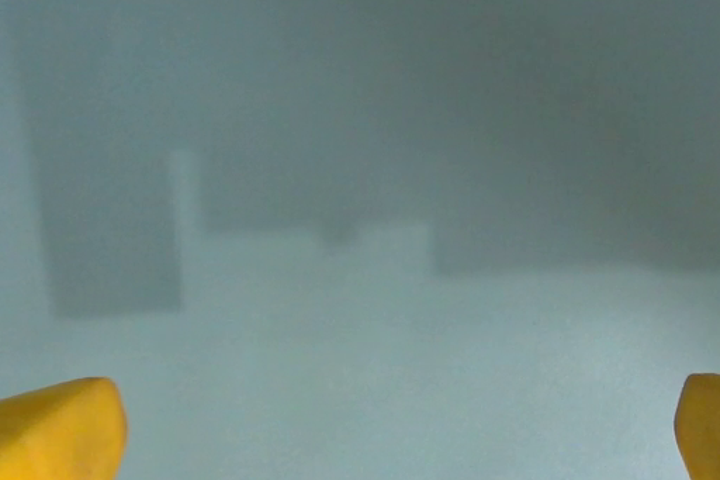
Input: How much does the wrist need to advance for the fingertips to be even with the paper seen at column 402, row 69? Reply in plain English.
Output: Depth-wise, along the approach, the paper seen at column 402, row 69 lies in front of the fingers by 1.6 inches.
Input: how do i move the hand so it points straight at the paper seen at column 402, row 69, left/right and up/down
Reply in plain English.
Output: The sideways and vertical offset from the gripper's axis to the paper seen at column 402, row 69 is 0.0 inches right and 1.9 inches up.
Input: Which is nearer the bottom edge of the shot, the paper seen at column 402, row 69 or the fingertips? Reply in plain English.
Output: The fingertips are closer to the bottom edge than the paper seen at column 402, row 69.
